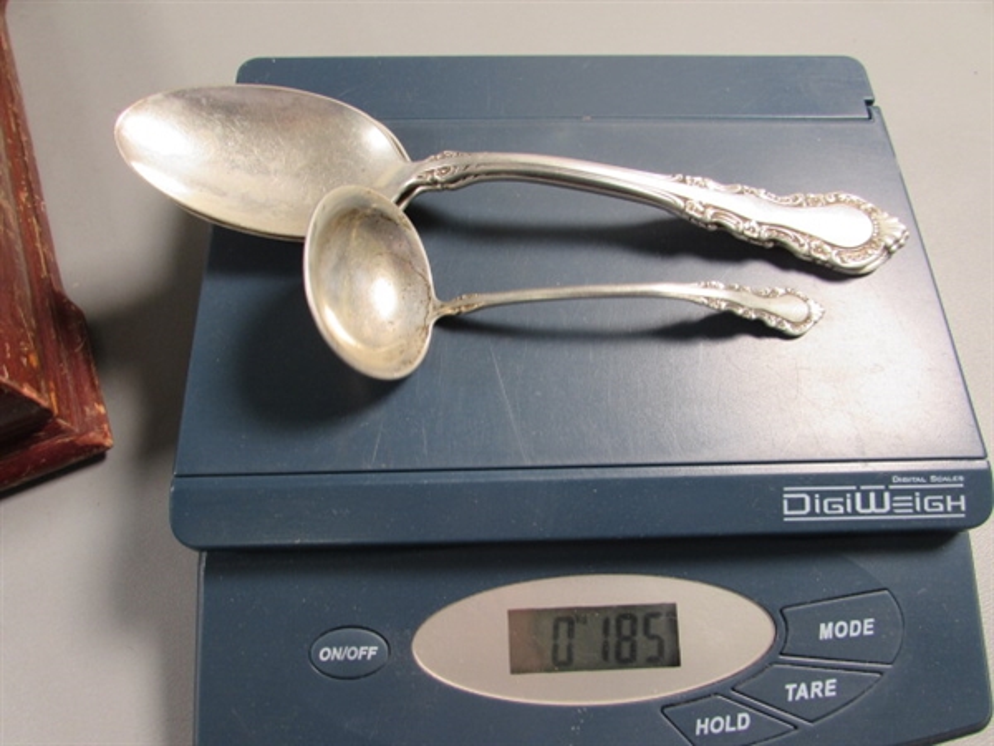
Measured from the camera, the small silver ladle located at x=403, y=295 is 15 inches away.
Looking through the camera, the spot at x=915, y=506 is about 14 inches away.
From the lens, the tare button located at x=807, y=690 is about 14 inches away.
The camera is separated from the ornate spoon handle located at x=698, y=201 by 15 inches.
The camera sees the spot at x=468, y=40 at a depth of 19 inches.
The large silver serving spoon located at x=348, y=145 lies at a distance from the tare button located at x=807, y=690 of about 7 inches.
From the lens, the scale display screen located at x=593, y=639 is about 14 inches away.
